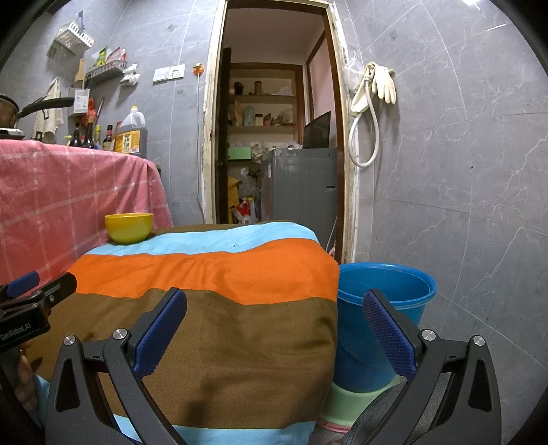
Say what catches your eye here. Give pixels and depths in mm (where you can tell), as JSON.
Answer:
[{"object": "open doorway", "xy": [274, 143]}, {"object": "blue bucket", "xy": [361, 337], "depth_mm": 342}]

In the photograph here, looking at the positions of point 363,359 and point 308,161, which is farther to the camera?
point 308,161

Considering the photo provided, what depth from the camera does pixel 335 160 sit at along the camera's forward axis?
1345mm

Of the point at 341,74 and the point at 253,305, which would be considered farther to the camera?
the point at 341,74

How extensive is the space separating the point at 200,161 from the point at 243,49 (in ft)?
6.065

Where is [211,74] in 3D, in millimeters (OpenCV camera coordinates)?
(-300, -765, 804)

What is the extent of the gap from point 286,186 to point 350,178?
17.44 inches

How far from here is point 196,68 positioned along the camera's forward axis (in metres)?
0.772

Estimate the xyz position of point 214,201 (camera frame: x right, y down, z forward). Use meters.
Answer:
(-0.274, -0.131, 0.974)

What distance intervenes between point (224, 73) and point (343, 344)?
2.119 metres

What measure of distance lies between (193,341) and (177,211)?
34.05 inches

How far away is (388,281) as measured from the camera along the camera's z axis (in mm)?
504

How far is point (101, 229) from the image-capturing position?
0.426m

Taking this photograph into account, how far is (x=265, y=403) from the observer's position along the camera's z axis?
11.7cm

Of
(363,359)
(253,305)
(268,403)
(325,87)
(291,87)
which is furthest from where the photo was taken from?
(291,87)

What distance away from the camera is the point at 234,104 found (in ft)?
6.424

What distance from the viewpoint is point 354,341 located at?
13.98 inches

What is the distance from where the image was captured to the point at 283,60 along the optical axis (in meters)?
1.853
